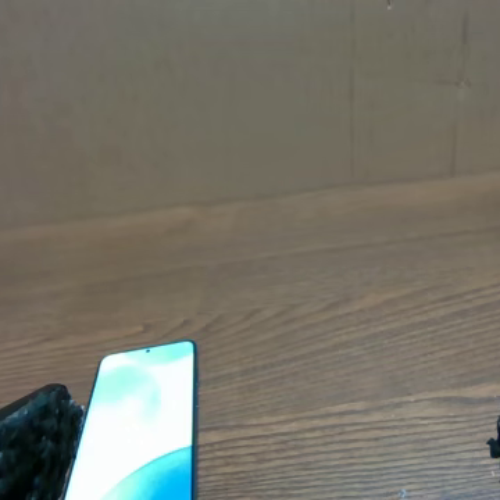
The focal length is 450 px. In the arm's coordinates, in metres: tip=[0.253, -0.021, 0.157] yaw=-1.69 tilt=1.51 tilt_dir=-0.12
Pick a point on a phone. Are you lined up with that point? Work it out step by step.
Phone: at (135, 456)
Where the gripper would land if lowered vertically: below the picture
Error right in the picture ≈ -0.107 m
Error up in the picture ≈ 0.112 m
Picture right, in the arm's axes = (cos(yaw), sin(yaw)) = (cos(-1.69), sin(-1.69)) = (-0.119, -0.993)
Picture up, in the arm's axes = (-sin(yaw), cos(yaw)) = (0.993, -0.119)
Move = error right × picture right + error up × picture up = -0.107 × (-0.119, -0.993) + 0.112 × (0.993, -0.119) = (0.124, 0.093) m
New position = tip + move = (0.253, -0.021) + (0.124, 0.093) = (0.377, 0.072) m
Distance to move = √(0.124² + 0.093²) = 0.155 m
Lined up (within 0.02 m)? 0.155 ≥ 0.02, so no
